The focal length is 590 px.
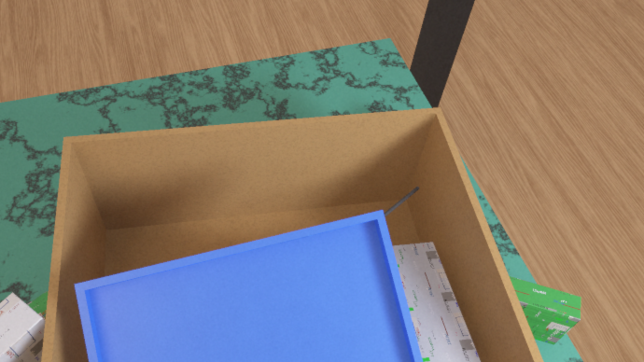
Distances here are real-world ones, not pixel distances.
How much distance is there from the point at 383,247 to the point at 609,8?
8.073ft

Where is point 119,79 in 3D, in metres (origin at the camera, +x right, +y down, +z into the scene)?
(-0.707, -0.353, 2.044)

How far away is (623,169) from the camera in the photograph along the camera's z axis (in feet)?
6.533

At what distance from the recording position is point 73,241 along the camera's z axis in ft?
1.830

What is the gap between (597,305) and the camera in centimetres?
167.7

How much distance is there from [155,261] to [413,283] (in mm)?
309

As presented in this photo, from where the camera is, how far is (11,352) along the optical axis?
0.466 meters

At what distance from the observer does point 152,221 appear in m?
0.723

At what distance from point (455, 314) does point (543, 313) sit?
12.6cm

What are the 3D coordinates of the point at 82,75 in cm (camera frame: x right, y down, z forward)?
(-83.4, -36.9, 204.3)

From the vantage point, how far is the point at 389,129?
66.1 centimetres

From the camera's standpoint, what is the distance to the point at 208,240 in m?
0.724

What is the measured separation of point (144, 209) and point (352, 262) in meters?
0.301

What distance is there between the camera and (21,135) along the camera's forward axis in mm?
799

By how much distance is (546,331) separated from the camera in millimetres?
665

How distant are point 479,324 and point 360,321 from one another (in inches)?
5.87

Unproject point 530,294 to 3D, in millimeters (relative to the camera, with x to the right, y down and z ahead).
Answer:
(225, 122, 639)
